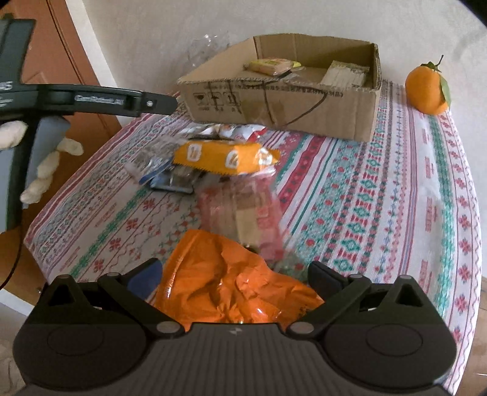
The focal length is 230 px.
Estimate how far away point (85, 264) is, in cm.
19.6
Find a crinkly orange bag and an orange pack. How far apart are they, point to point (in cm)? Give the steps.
Crinkly orange bag: at (231, 283), depth ~ 12.1 cm
Orange pack: at (225, 157), depth ~ 16.8 cm
Offset in the image plane ~ 8.1 cm
Depth offset = 16.8 - 12.1 = 4.7 cm
Straight-line distance = sqrt(offset in the image plane**2 + depth offset**2) = sqrt(8.1**2 + 4.7**2) = 9.4 cm
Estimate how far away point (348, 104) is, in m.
0.183
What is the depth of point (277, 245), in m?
0.155
